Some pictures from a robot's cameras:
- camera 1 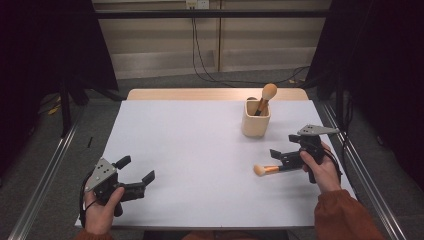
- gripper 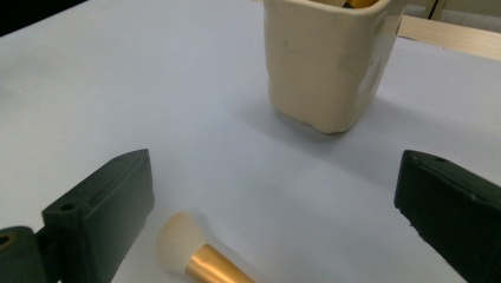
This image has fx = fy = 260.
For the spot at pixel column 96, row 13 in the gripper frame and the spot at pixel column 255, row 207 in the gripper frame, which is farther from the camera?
The spot at pixel column 96, row 13 in the gripper frame is further away.
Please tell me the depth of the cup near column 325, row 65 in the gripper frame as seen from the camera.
About 169mm.
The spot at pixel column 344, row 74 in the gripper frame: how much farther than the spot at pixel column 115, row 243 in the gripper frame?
About 100mm further away.
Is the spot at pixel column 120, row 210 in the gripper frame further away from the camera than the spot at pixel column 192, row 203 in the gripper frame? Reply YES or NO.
NO
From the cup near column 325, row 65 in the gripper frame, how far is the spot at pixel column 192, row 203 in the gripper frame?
Roughly 138mm in a straight line.
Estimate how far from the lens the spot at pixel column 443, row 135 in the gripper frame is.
About 213mm.
